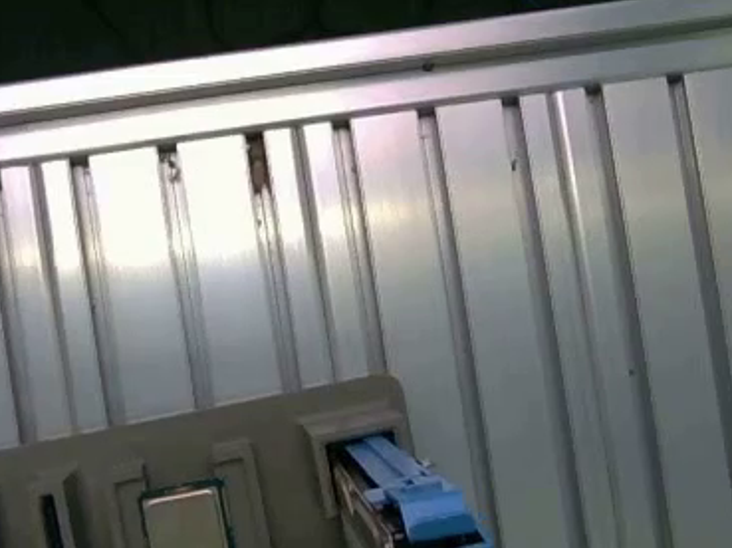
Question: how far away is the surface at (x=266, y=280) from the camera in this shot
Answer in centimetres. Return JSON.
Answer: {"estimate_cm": 35.5}

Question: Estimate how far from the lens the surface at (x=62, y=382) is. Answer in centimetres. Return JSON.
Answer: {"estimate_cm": 33.7}

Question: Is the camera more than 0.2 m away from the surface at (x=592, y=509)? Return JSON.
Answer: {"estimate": true}

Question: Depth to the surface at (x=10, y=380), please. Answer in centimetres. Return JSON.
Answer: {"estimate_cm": 33.4}

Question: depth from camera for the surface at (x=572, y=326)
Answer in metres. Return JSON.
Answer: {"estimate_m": 0.378}

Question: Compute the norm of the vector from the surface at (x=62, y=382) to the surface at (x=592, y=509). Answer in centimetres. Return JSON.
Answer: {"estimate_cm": 24.9}

